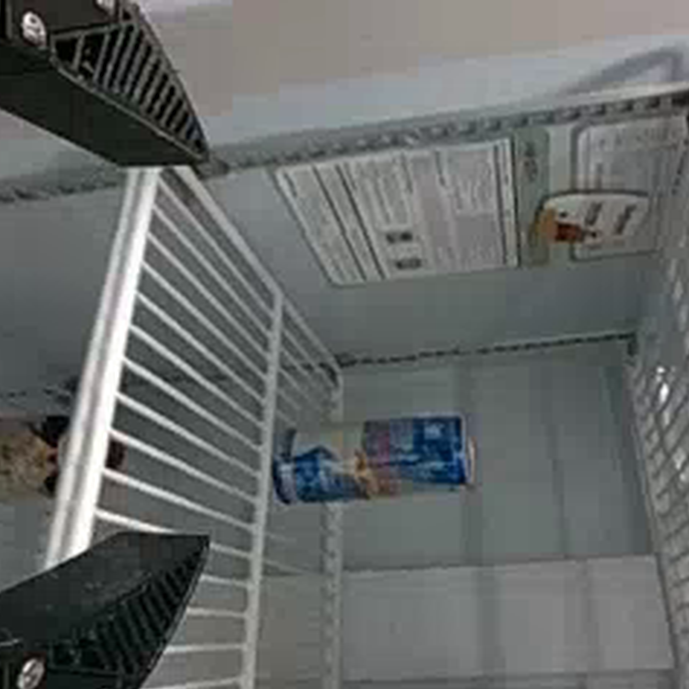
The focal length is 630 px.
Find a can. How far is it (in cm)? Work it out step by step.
Position in the image: (382, 457)
Edge pixels: (275, 466), (472, 451)
Apparent span = sqrt((472 - 275)^2 + (466 - 451)^2) = 198 px
Physical span: about 13.1 cm
Distance from the camera = focal length * physical span / apparent span = 630 * 13.1 / 198 = 41.7 cm
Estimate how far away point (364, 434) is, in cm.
42.1
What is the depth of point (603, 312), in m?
0.540
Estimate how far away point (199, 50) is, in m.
0.296
